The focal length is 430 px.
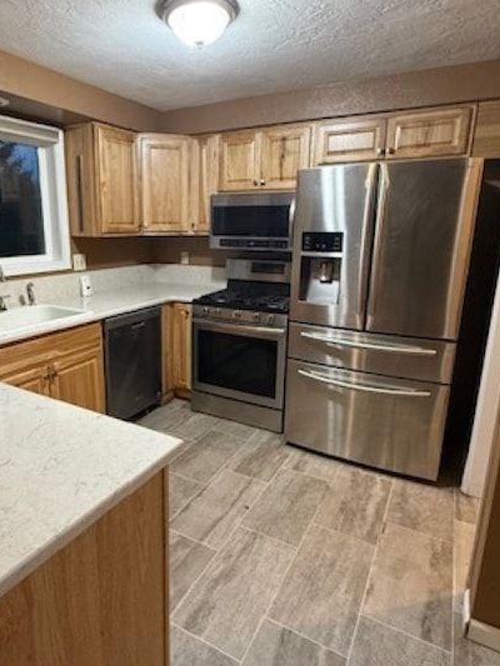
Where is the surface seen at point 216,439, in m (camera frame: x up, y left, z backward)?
(-0.73, 0.25, -2.95)

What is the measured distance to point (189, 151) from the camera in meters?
3.31

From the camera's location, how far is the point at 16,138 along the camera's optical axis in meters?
2.66

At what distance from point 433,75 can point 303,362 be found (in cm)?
185

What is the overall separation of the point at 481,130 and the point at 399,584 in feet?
7.94

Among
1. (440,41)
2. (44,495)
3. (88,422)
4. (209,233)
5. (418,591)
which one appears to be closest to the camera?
(44,495)

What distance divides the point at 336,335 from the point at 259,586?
139cm

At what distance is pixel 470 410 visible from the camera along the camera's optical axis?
3052 mm

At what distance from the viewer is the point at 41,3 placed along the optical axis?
1.68 m

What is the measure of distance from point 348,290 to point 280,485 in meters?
1.17

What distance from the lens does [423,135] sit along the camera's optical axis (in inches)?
107

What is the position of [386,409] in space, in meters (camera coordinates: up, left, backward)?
(-0.43, -0.75, -2.58)

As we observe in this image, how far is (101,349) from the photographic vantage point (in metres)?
2.67

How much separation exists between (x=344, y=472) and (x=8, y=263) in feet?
8.34

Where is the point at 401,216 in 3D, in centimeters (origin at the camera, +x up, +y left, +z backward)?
(60, -76, -233)

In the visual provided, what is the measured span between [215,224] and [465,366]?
6.17ft

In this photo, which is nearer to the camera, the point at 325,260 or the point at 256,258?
the point at 325,260

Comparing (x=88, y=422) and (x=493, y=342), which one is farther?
(x=493, y=342)

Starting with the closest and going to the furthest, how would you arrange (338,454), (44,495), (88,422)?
(44,495) → (88,422) → (338,454)

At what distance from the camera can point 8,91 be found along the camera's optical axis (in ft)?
7.08

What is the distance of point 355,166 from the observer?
2377 mm

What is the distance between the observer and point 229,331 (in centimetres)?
299

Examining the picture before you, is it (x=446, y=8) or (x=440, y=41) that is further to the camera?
(x=440, y=41)
